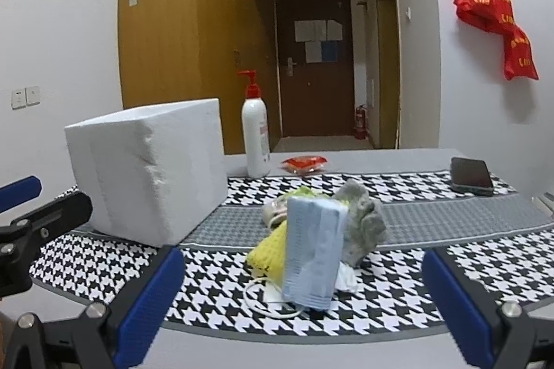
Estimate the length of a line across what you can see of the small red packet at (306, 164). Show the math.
Physical size ≈ 8.6 cm
Opposite edges: (283, 168), (326, 161)
Size in pixels = sqrt((326 - 283)^2 + (168 - 161)^2) = 44 px
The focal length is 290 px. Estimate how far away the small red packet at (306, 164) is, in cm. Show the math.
Depth = focal length * physical size / size in pixels = 290 * 8.6 / 44 = 56.7 cm
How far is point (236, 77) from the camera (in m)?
2.120
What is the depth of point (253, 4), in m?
2.506
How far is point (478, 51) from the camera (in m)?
1.212
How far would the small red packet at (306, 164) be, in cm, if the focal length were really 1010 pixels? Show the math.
Depth = focal length * physical size / size in pixels = 1010 * 8.6 / 44 = 197.4 cm
